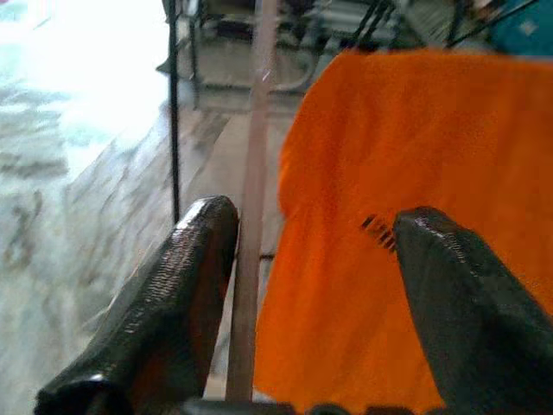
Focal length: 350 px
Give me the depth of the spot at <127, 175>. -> around 103.2 cm
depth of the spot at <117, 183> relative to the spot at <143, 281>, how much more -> around 94.6 cm
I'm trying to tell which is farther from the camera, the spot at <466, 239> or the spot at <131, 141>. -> the spot at <131, 141>
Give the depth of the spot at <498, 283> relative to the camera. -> around 6.2 cm
